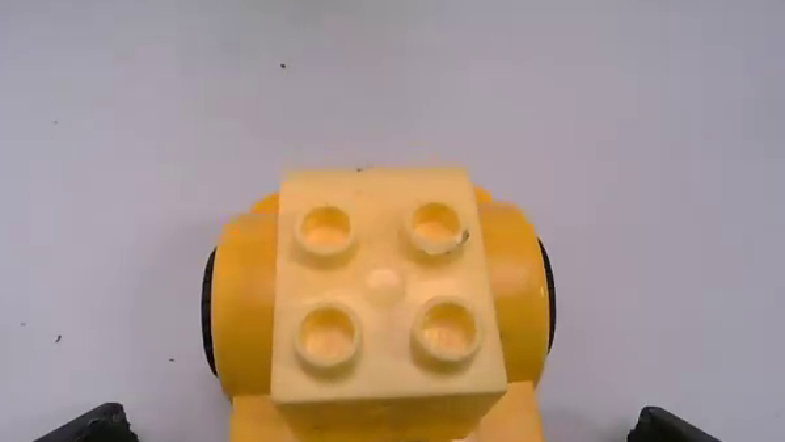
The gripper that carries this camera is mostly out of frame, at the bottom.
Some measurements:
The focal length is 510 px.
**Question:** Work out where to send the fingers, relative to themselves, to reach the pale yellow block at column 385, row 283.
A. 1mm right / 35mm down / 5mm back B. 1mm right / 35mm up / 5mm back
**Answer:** B.

